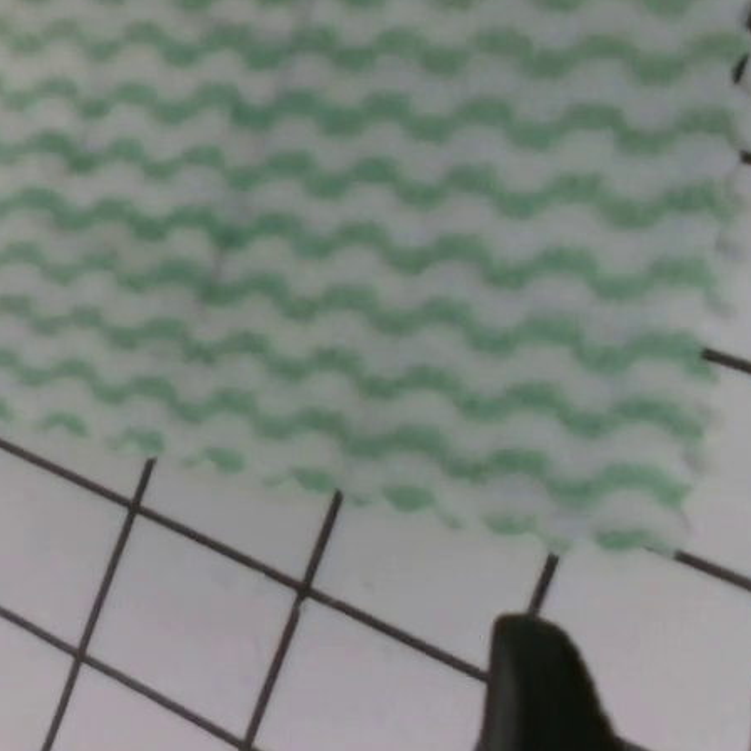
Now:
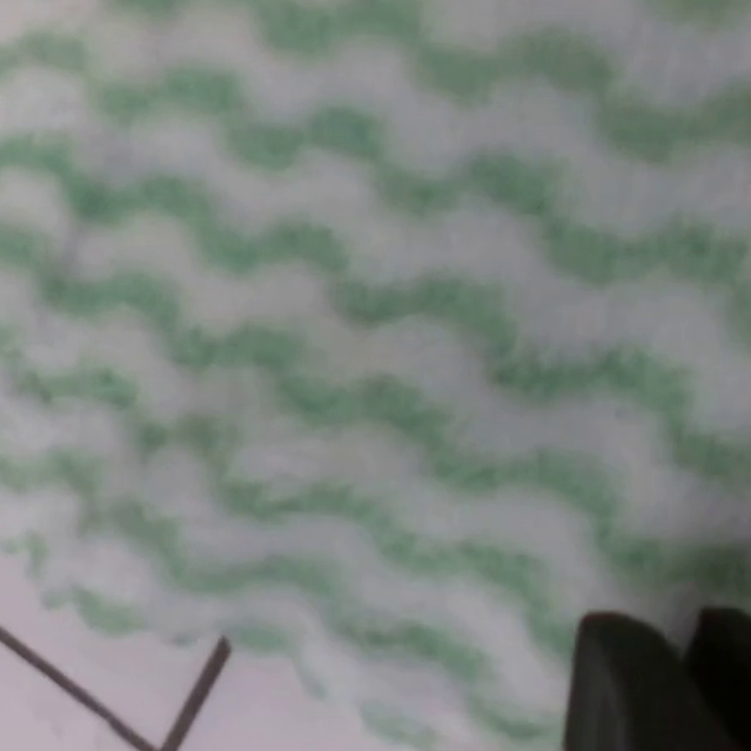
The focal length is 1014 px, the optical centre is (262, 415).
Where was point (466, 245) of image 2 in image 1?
[456, 218]
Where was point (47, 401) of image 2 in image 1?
[209, 360]
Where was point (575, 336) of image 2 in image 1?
[525, 256]
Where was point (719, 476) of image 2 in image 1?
[620, 318]
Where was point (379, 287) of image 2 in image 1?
[409, 251]
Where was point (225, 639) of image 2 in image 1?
[339, 493]
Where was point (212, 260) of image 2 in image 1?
[306, 256]
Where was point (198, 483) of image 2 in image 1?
[310, 393]
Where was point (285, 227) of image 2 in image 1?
[349, 228]
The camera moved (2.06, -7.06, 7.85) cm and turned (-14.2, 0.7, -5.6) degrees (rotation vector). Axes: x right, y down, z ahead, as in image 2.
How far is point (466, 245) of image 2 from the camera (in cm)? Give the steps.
Same point in image 1: (456, 218)
Lens distortion: small
Corrected for the turn = (456, 218) rotated by (14.2, -0.7, 5.6) degrees = (491, -39)
Parallax in y = -39 − 245 = -284 px
Pixels from centre = -39 − 415 = -454 px
Depth = (focal length × move down − pixels from centre × move ahead) / parallax = (1014 × (-7.06) − (-454) × 7.85) / (-284) = (-7158.84 − (-3563.9)) / (-284) = -3594.94 / (-284) = 12.7 cm
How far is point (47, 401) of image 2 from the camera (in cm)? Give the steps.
Same point in image 1: (209, 360)
Lens distortion: small
Corrected for the turn = (209, 360) rotated by (14.2, -0.7, 5.6) degrees = (212, 93)
Parallax in y = 93 − 401 = -308 px
Pixels from centre = 93 − 415 = -322 px
Depth = (focal length × move down − pixels from centre × move ahead) / parallax = (1014 × (-7.06) − (-322) × 7.85) / (-308) = (-7158.84 − (-2527.7)) / (-308) = -4631.14 / (-308) = 15.0 cm
